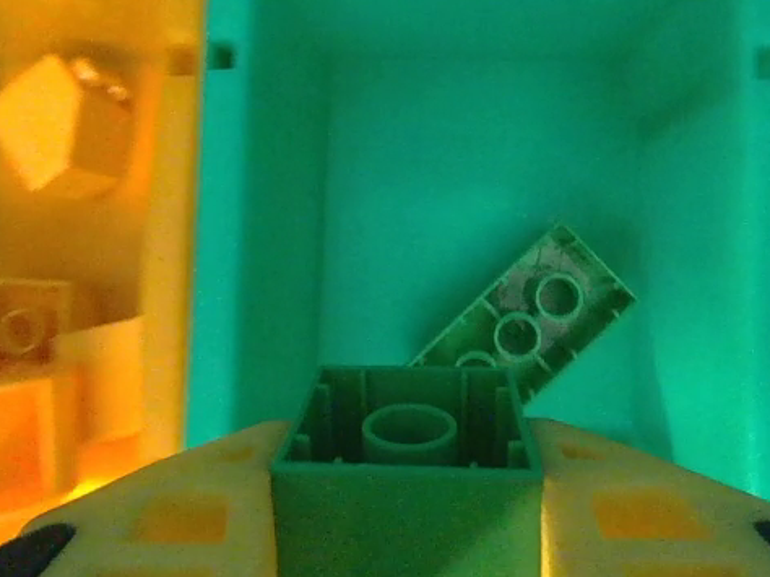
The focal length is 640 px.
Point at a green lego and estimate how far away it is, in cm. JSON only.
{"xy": [406, 468], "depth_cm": 7.1}
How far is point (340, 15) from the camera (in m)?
0.17
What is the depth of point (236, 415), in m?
0.13
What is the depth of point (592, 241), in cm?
19.7
